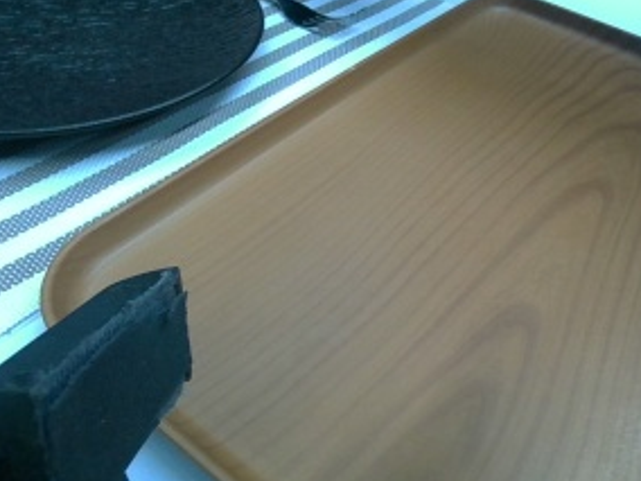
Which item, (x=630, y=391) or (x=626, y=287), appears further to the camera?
(x=626, y=287)

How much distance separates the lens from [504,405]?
0.498 ft

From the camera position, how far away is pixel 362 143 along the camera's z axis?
0.790 ft

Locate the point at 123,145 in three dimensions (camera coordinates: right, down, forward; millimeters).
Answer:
(-90, -43, 237)

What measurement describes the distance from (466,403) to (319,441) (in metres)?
0.048

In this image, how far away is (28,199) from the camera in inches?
8.36

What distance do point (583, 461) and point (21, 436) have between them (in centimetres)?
14.8

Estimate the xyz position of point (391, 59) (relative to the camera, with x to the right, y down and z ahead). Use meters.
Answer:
(0.043, -0.108, 0.291)

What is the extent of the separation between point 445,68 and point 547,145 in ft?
0.276

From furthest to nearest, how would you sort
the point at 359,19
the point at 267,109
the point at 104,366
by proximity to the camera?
1. the point at 359,19
2. the point at 267,109
3. the point at 104,366

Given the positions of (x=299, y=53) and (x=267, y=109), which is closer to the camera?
(x=267, y=109)

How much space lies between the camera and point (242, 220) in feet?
0.669

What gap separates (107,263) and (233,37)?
0.504 ft

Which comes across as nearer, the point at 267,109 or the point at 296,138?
the point at 296,138

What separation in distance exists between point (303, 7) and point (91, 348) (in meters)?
0.333

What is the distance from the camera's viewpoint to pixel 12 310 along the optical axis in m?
0.177

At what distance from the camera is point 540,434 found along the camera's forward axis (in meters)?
0.145

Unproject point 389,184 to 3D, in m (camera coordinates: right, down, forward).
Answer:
(0.032, -0.026, 0.222)

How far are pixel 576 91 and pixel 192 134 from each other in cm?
22.6

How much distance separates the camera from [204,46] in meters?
0.279

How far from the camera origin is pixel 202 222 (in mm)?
203

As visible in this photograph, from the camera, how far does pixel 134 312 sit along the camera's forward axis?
7.2cm

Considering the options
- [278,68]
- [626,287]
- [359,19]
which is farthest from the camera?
[359,19]
